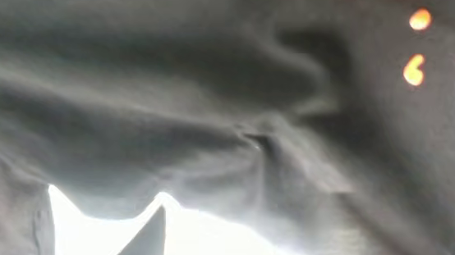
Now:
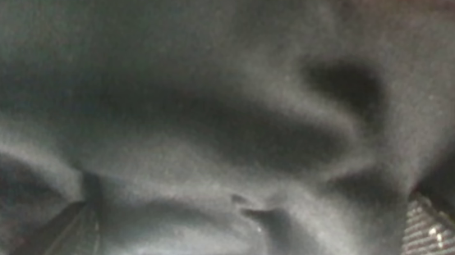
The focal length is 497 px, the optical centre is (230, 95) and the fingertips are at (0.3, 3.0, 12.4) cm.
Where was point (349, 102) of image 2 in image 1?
[317, 58]
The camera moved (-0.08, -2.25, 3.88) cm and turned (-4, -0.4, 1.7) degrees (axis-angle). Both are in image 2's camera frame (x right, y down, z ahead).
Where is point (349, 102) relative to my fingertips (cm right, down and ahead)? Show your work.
Match in image 1: (317, 58)
Lens distortion: small
Without the rotation = (317, 58) rotated by (4, 0.4, -1.7) degrees = (320, 20)
Disparity in y = 20 - 102 = -82 px
Pixels from centre = 20 - 95 = -75 px
Depth = (focal length * move down - pixels from centre * move ahead) / disparity = (497 * (-2.25) - (-75) * 3.88) / (-82) = (-1118.25 - (-291)) / (-82) = -827.25 / (-82) = 10.1 cm
Right of the camera = (x - centre x) * depth / focal length = (349 - 230) * 10.1 / 497 = 2.4 cm
Down from the camera = (y - centre y) * depth / focal length = (102 - 95) * 10.1 / 497 = 0.1 cm
Offset = (right, down, depth) - fingertips = (2.4, 0.1, 10.1) - (0.3, 3.0, 12.4) = (2.1, -2.9, -2.3) cm
Would closing now pinch that exact spot? no
